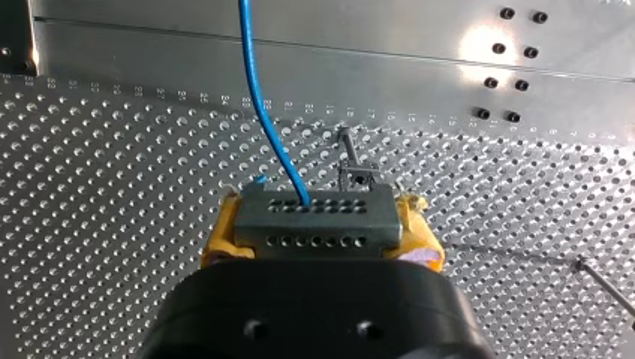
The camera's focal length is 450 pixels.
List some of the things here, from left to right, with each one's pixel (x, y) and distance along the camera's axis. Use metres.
1. metal rod: [345, 135]; 0.436 m
2. black screw: [481, 112]; 0.430 m
3. black screw: [523, 86]; 0.423 m
4. black screw: [539, 17]; 0.399 m
5. metal rod: [604, 283]; 0.490 m

